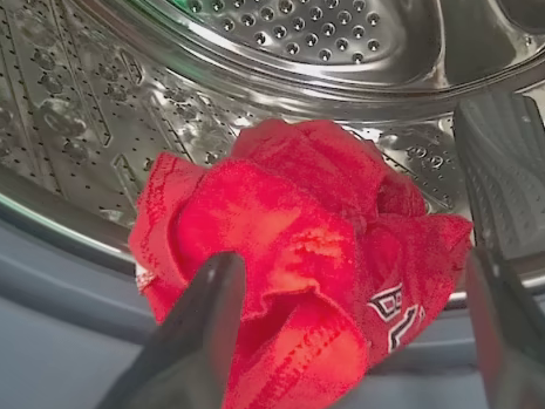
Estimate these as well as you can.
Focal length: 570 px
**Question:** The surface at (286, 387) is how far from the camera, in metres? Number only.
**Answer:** 0.126

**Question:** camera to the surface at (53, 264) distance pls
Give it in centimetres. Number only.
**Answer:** 19.7

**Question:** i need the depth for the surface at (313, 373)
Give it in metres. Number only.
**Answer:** 0.124

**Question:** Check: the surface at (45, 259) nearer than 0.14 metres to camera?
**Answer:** no

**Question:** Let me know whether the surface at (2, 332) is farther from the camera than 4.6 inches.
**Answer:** yes

